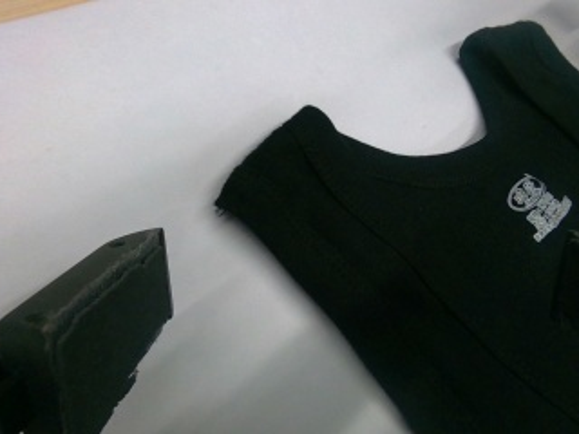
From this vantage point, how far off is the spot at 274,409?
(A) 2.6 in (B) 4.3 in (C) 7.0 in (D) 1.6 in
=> B
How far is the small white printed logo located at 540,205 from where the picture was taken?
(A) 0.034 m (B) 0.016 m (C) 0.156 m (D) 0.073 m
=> C
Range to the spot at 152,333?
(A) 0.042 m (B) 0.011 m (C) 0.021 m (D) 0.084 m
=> D
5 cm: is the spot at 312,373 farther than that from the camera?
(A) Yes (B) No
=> A
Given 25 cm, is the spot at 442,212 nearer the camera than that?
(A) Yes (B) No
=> A
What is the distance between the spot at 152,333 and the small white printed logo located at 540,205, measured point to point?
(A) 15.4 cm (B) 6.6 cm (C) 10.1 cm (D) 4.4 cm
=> A
